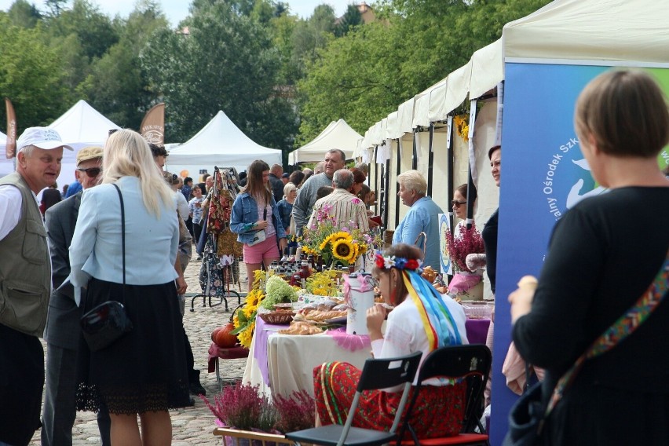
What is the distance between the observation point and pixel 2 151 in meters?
21.9

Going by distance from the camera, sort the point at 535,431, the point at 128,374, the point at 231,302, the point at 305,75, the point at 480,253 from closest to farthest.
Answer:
the point at 535,431 < the point at 128,374 < the point at 480,253 < the point at 231,302 < the point at 305,75

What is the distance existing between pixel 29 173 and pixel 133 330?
1.00m

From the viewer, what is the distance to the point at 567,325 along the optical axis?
72.5 inches

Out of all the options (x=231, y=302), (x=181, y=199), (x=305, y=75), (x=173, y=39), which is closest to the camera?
(x=181, y=199)

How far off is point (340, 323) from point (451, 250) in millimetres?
963

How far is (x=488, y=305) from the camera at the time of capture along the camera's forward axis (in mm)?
5512

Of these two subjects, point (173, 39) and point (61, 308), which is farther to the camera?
point (173, 39)

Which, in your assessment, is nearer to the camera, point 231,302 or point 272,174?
point 231,302

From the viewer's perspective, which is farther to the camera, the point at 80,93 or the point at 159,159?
the point at 80,93

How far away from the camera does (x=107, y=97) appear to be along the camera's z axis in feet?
208

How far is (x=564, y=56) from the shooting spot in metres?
4.52

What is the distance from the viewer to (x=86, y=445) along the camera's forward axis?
5594mm

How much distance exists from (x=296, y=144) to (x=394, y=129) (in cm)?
3984

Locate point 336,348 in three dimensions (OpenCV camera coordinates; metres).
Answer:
(0.01, 0.70, 4.88)

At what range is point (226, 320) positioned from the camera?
432 inches

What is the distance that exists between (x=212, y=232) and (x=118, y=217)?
7.73 metres

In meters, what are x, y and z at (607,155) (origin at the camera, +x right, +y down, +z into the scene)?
(0.60, -0.15, 1.93)

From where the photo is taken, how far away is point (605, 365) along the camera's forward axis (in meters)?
1.87

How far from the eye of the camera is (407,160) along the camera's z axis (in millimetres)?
15898

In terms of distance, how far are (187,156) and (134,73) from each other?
44.5 m

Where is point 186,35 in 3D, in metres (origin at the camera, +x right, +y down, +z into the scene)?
(-10.11, -12.80, 59.62)

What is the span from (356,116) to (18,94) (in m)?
22.2
